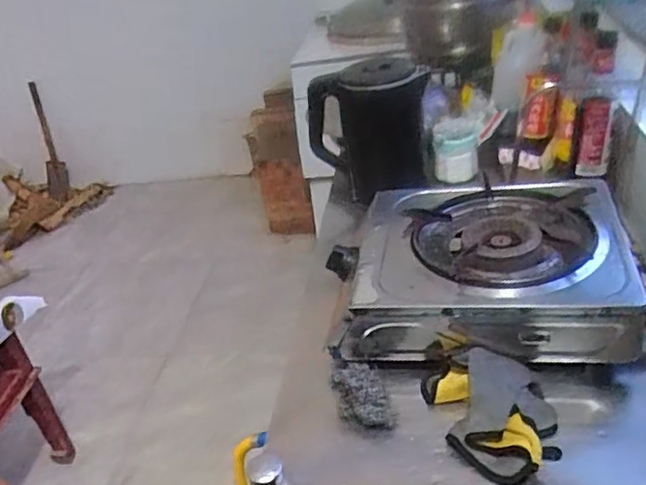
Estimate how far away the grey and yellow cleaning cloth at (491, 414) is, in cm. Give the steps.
Opposite edges: (442, 336), (531, 475)
Real span ≈ 18.2 cm
Span in pixels = √((531 - 442)² + (475 - 336)²) = 165 px
Focal length ≈ 630 px
Depth = focal length · real span / span in pixels = 630 · 18.2 / 165 = 69.5 cm
